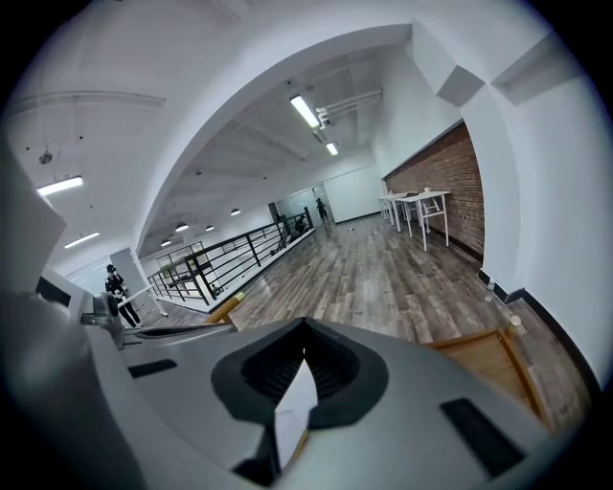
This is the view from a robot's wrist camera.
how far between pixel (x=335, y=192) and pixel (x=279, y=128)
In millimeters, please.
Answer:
Around 3011 millimeters.
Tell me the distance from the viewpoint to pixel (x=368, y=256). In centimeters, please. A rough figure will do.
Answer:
Roughly 223 centimeters from the viewpoint.
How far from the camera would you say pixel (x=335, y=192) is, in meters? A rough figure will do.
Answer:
Maybe 5.19 meters.
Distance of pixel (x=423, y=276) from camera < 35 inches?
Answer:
No
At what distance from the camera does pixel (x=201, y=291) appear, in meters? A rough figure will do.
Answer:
Its depth is about 2.07 meters.
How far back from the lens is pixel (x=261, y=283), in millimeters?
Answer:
About 2655 millimeters.
